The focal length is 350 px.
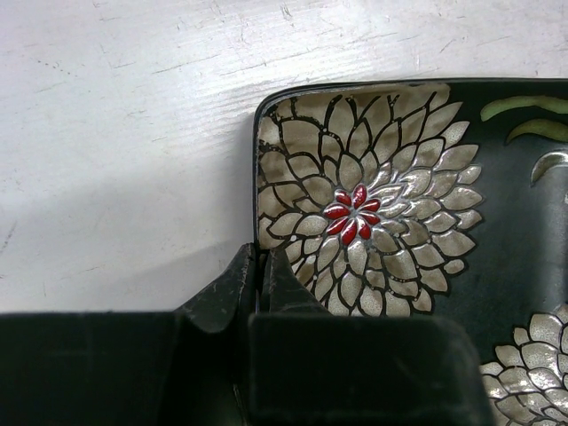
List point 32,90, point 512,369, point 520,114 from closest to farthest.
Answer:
point 32,90 < point 520,114 < point 512,369

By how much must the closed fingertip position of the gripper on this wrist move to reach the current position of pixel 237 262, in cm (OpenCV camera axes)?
(-0.9, -0.1, -2.8)

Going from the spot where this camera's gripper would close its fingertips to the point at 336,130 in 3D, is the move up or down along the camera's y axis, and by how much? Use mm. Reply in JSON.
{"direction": "up", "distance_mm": 56}

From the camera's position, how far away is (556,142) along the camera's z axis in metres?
0.18

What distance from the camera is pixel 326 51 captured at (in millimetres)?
173

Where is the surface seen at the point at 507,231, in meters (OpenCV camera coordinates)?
(0.126, 0.008, 0.189)

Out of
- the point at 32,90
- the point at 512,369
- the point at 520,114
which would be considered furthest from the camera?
the point at 512,369

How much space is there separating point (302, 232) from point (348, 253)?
0.091 feet

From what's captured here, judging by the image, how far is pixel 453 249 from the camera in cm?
18.5

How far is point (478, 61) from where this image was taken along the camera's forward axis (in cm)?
19.1

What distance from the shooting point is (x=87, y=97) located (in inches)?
6.03

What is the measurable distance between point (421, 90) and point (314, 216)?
7.6 centimetres

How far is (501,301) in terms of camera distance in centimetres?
19.4

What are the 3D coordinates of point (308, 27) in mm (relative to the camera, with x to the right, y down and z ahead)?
(15, -92, 169)

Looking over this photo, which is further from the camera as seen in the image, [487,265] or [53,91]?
[487,265]

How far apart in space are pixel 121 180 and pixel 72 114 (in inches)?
1.37

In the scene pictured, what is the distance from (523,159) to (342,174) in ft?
0.33

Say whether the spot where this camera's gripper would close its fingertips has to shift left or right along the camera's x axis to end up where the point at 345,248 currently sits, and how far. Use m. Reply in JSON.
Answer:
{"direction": "right", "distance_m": 0.039}

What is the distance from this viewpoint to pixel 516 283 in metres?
0.19

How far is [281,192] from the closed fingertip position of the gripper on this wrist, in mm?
30

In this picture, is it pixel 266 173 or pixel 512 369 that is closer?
pixel 266 173

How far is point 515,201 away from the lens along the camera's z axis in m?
0.19

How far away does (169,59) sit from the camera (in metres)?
0.16

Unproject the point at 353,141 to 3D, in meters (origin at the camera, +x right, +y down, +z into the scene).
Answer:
(0.035, -0.035, 0.162)

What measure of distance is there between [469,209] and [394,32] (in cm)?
10.0

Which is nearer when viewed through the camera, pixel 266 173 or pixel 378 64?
pixel 266 173

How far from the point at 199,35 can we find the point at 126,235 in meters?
0.10
